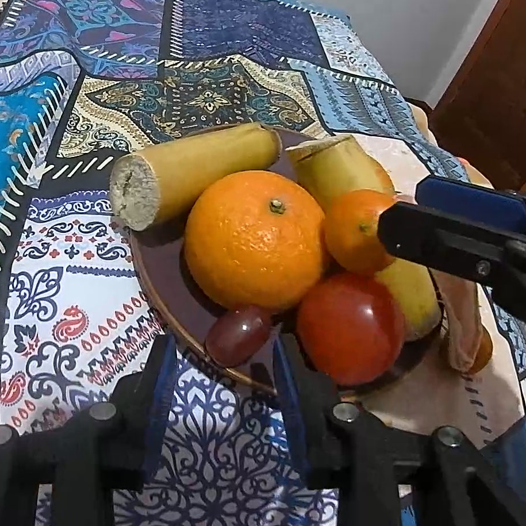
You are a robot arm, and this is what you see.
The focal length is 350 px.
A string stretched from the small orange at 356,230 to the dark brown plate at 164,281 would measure 8.4 cm.
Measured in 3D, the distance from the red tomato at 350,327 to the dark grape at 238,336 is 4.3 cm.
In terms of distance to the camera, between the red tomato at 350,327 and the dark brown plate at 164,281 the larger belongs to the dark brown plate.
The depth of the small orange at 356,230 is 12.7 cm.
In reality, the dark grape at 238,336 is 2.8 cm wide.
